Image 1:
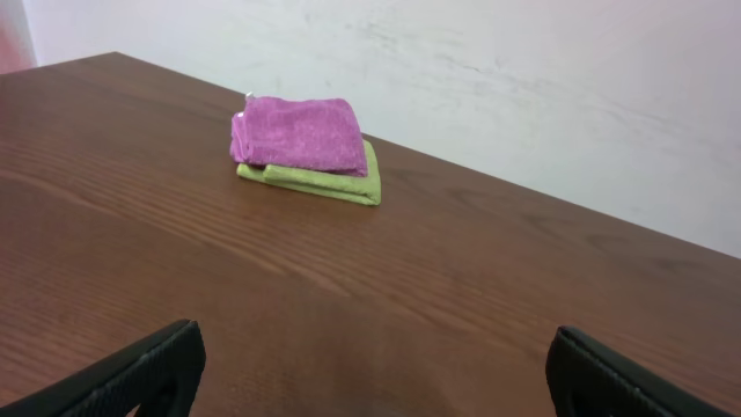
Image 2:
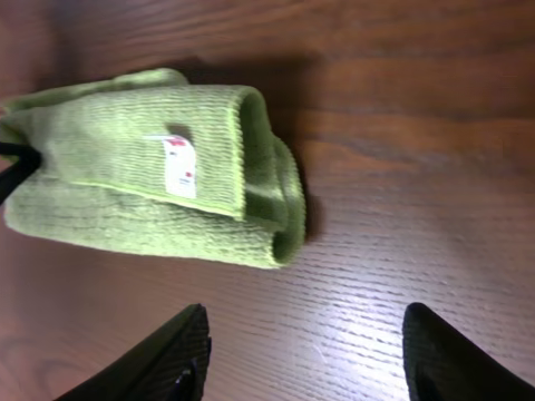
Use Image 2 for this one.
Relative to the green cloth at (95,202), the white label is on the right in the image.
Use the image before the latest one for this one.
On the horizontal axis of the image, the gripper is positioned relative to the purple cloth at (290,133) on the right.
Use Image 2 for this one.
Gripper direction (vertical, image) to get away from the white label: down.
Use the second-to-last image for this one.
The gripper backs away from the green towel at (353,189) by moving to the right.
